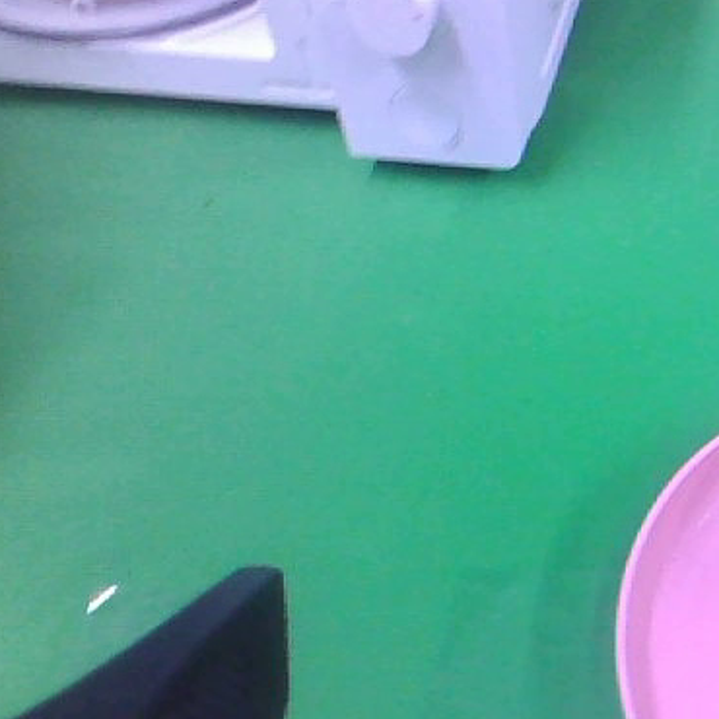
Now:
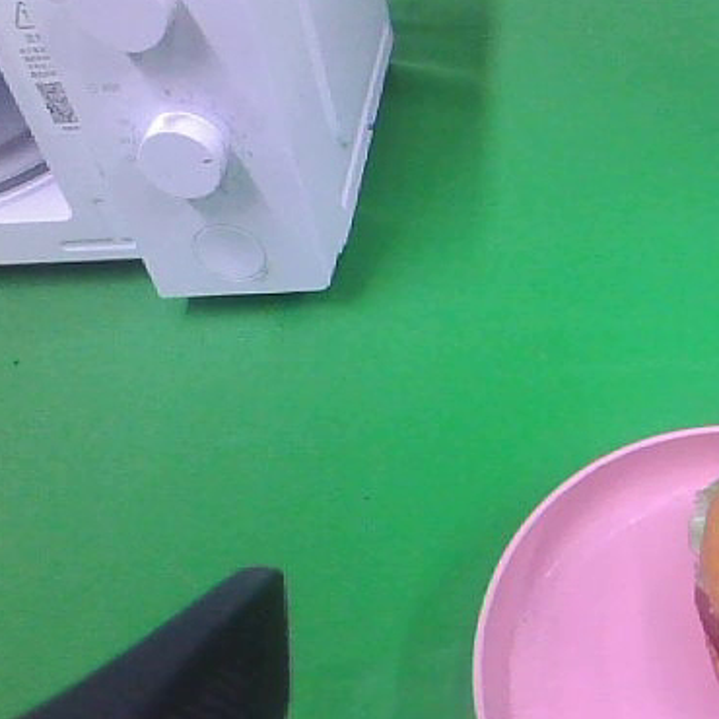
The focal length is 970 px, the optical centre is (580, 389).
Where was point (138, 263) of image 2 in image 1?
[333, 115]
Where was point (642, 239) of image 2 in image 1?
out of view
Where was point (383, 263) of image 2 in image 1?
[575, 146]
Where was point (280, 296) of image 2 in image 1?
[467, 169]
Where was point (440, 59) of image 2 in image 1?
out of view
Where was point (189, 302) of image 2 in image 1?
[376, 164]
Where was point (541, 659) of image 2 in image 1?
[687, 604]
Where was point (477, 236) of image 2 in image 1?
[677, 127]
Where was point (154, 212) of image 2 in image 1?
[353, 69]
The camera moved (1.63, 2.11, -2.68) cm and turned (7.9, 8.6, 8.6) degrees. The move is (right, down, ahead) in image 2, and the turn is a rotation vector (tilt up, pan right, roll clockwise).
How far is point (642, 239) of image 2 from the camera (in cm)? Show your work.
Match in image 1: out of view, so can't triangulate
Estimated depth ~ 55.4 cm
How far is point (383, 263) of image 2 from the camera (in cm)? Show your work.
Match in image 1: (575, 146)
Lens distortion: small
With the camera's turn undone = (575, 146) rotated by (-7.9, -8.6, -8.6) degrees = (404, 296)
Disparity in y = 296 - 263 = 33 px
Pixels from centre = 296 - 389 = -93 px
Depth = (focal length * move down - pixels from centre * move ahead) / disparity = (970 * 2.11 - (-93) * (-2.68)) / 33 = (2046.7 - 249.24) / 33 = 1797.46 / 33 = 54.5 cm
